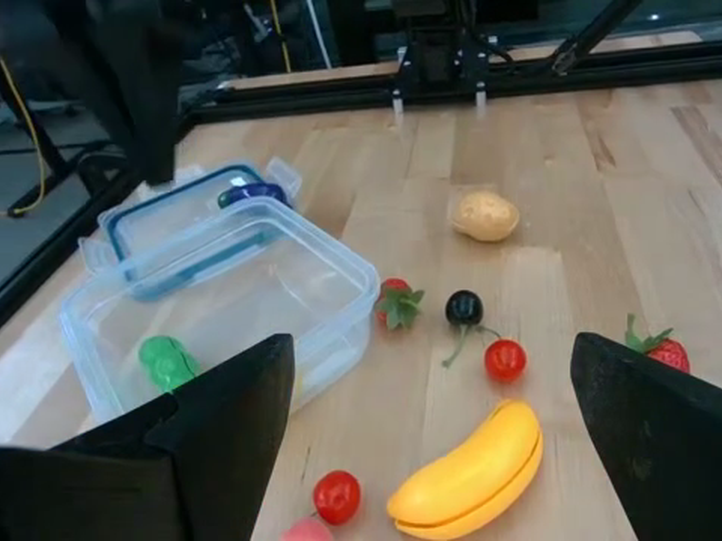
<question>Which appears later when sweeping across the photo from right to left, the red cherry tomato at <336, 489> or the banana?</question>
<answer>The red cherry tomato.</answer>
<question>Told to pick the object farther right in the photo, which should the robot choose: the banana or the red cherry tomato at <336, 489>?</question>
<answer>The banana.</answer>
